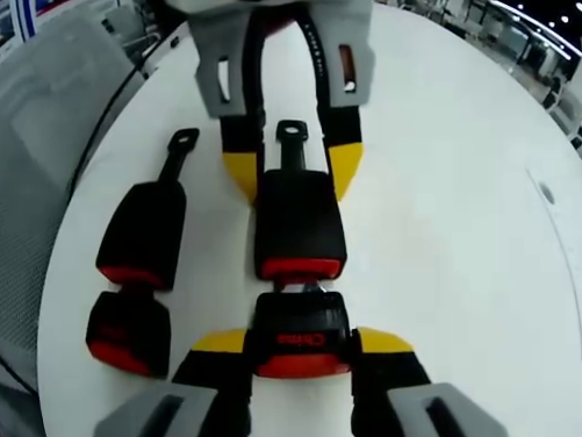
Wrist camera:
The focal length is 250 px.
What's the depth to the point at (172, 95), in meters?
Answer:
around 0.260 meters
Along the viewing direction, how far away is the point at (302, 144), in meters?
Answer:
around 0.207 meters
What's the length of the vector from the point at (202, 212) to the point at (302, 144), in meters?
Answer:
around 0.101 meters
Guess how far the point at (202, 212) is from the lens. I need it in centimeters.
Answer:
around 17.2 centimeters
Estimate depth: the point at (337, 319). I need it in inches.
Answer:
around 4.3 inches
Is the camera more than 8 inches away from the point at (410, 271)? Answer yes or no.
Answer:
no
